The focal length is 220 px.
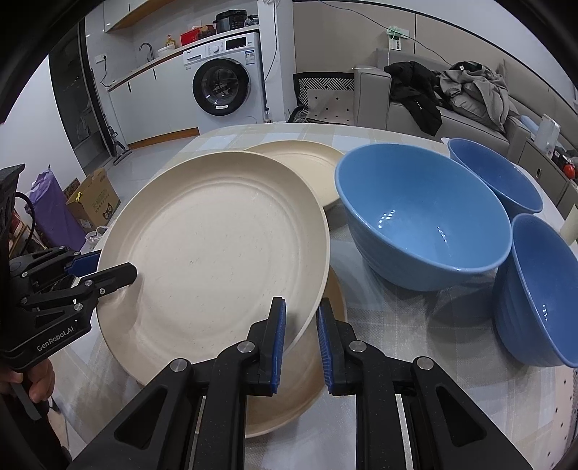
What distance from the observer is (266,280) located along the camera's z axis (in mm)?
154

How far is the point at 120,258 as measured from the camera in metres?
0.157

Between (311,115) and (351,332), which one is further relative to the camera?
(311,115)

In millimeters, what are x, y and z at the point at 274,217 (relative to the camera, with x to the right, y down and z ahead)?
(-20, -26, 177)

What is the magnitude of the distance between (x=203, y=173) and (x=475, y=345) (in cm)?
32.4

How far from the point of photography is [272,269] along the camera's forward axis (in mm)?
158

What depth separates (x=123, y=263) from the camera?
0.518 ft

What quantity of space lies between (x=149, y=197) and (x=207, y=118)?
6.438ft

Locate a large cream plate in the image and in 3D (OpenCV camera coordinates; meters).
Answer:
[216,245], at (-0.066, -0.003, 0.170)

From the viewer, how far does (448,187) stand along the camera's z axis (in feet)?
0.700

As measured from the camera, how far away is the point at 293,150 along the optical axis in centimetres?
37.5

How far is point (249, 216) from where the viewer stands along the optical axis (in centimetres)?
18.0

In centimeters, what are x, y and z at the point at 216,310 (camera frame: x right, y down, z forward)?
(-5.8, 4.3, 14.5)

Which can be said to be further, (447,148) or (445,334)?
(447,148)

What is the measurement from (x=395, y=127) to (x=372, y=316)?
1497 millimetres

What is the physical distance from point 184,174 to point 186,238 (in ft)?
0.221

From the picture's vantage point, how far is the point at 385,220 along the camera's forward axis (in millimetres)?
243

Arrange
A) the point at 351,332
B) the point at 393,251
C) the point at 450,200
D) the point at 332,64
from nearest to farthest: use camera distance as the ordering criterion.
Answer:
1. the point at 351,332
2. the point at 393,251
3. the point at 450,200
4. the point at 332,64
